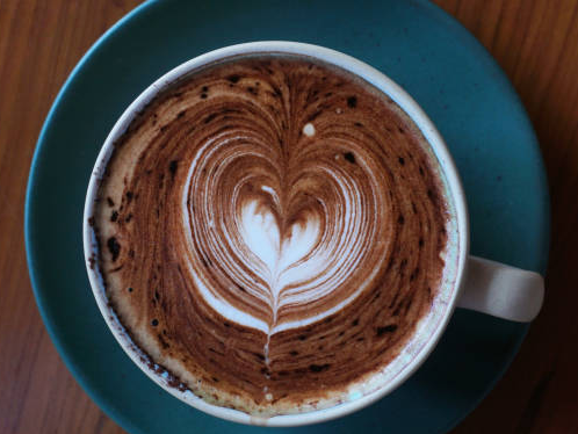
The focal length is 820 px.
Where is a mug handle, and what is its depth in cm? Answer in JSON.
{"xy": [501, 290], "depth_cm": 20.5}
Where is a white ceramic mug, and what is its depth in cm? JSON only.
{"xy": [460, 288], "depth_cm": 20.5}
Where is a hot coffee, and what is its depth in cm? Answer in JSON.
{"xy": [269, 232], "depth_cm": 22.4}
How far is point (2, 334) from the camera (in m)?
0.27
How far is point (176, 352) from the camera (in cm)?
22.5
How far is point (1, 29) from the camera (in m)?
0.27
